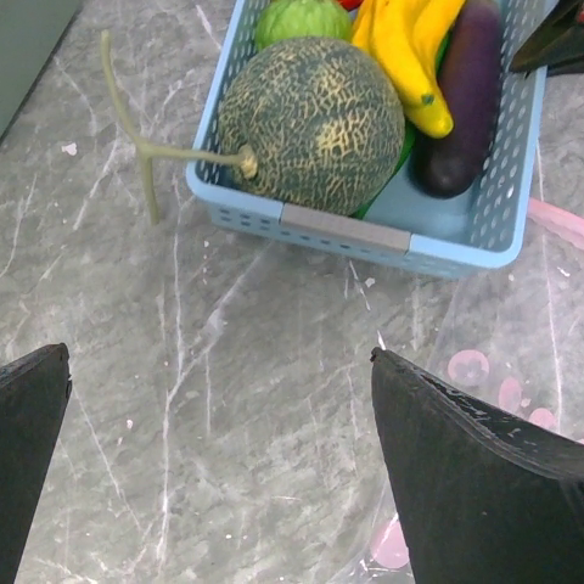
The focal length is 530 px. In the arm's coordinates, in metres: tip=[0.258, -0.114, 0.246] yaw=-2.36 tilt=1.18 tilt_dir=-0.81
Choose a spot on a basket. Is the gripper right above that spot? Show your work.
Basket: at (410, 242)
Spot straight below the gripper: (215, 413)
Offset right in the image: about 0.113 m
Offset up in the image: about 0.094 m
Image right, in the arm's axes = (cos(yaw), sin(yaw)) = (cos(-2.36), sin(-2.36)) = (-0.710, -0.704)
Image up, in the arm's axes = (-sin(yaw), cos(yaw)) = (0.704, -0.710)
Move = offset right * image right + offset up * image up = 0.113 * (-0.710, -0.704) + 0.094 * (0.704, -0.710) = (-0.014, -0.146) m
New position = tip + move = (0.258, -0.114) + (-0.014, -0.146) = (0.244, -0.260) m
Distance to move = sqrt((-0.014)^2 + (-0.146)^2) = 0.147 m
Lined up (within 0.02 m)? 0.147 >= 0.02, so no
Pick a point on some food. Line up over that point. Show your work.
Food: at (450, 158)
Spot straight below the gripper: (215, 413)
Offset right in the image: about 0.158 m
Offset up in the image: about 0.169 m
Image right, in the arm's axes = (cos(yaw), sin(yaw)) = (cos(-2.36), sin(-2.36)) = (-0.710, -0.704)
Image up, in the arm's axes = (-sin(yaw), cos(yaw)) = (0.704, -0.710)
Move = offset right * image right + offset up * image up = 0.158 * (-0.710, -0.704) + 0.169 * (0.704, -0.710) = (0.007, -0.231) m
New position = tip + move = (0.258, -0.114) + (0.007, -0.231) = (0.265, -0.345) m
Distance to move = sqrt(0.007^2 + (-0.231)^2) = 0.231 m
Lined up before the move (within 0.02 m)? 0.231 >= 0.02, so no
